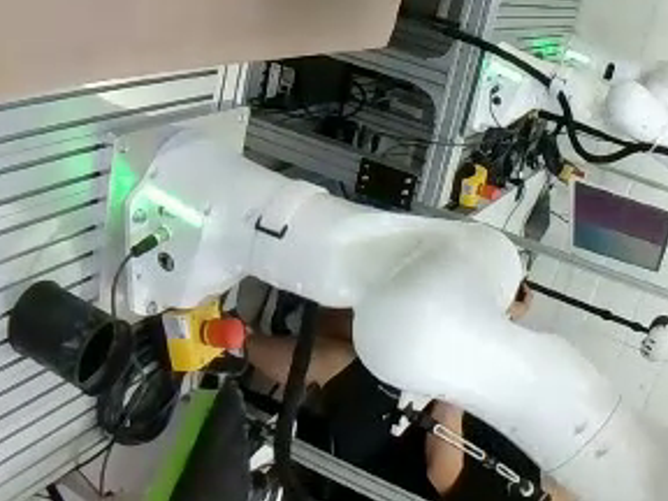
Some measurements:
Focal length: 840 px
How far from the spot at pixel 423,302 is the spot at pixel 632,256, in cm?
221.1
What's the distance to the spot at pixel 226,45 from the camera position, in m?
0.691
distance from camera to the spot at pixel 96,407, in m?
0.969
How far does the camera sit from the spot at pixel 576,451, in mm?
734
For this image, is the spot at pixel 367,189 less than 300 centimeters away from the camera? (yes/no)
yes
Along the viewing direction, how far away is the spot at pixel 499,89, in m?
1.910
